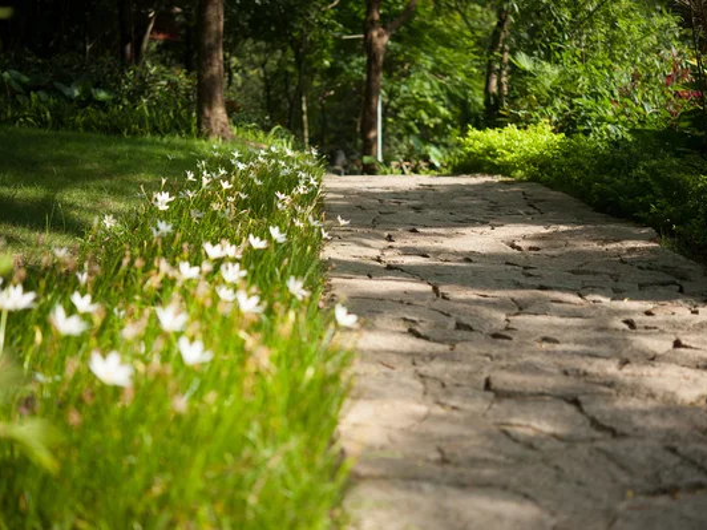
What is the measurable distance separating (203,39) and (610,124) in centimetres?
526

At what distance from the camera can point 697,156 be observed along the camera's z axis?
7.39m

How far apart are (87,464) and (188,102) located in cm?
1170

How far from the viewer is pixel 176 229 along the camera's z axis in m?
4.60

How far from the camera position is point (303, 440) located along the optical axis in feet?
7.27

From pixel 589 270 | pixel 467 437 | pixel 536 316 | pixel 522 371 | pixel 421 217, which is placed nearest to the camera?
pixel 467 437

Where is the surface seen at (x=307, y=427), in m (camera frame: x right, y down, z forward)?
(-0.12, 0.44, 2.36)

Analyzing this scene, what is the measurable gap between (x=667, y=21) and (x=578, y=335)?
42.2ft

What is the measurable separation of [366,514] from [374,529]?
0.23 ft

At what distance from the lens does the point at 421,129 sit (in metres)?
23.6

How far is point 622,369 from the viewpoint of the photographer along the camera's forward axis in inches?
135

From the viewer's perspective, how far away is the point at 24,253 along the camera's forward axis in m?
4.89

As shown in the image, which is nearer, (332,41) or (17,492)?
(17,492)

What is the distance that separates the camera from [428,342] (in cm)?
374

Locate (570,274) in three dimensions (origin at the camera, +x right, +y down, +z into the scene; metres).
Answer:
(1.33, 0.06, 5.32)

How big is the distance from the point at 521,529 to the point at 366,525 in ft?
1.30

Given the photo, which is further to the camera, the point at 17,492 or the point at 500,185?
the point at 500,185

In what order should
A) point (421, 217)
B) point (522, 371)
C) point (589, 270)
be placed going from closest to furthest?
point (522, 371) < point (589, 270) < point (421, 217)

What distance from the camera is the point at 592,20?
1511cm

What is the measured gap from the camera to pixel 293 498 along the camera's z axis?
202 cm

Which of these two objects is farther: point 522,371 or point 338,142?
point 338,142

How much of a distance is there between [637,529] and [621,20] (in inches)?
557

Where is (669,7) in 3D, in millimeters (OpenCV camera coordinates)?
(6565, -5362, 18042)
